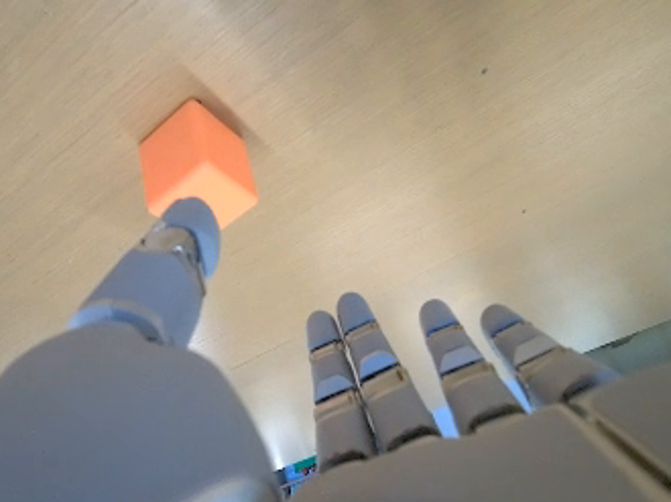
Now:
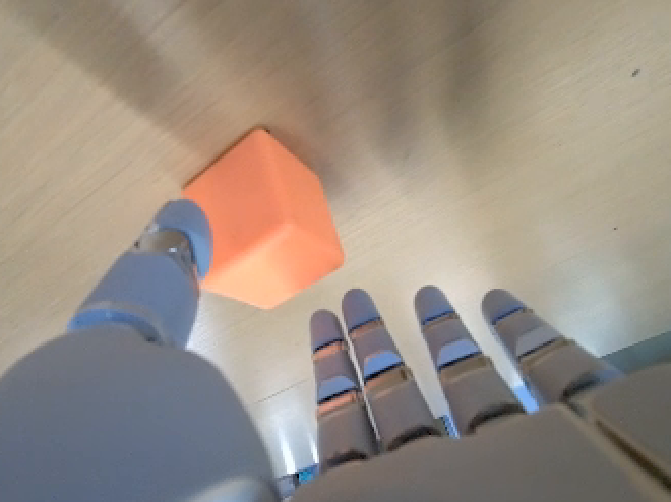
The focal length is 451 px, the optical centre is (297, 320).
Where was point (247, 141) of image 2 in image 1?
[180, 111]
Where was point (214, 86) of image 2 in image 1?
[157, 65]
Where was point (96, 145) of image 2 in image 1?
[75, 105]
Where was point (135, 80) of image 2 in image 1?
[101, 58]
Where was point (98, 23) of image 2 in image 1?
[75, 18]
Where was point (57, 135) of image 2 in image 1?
[48, 96]
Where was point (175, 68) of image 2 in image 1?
[128, 51]
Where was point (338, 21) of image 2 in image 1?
[240, 23]
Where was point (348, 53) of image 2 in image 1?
[251, 46]
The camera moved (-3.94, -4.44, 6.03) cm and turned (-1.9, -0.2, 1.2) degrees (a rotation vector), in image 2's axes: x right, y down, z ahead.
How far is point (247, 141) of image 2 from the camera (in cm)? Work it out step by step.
Match in image 1: (180, 111)
Lens distortion: small, but non-square pixels can throw off triangulation
Depth ≈ 15.8 cm
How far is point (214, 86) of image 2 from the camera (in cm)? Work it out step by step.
Match in image 1: (157, 65)
Lens distortion: small, but non-square pixels can throw off triangulation
Depth ≈ 14.1 cm
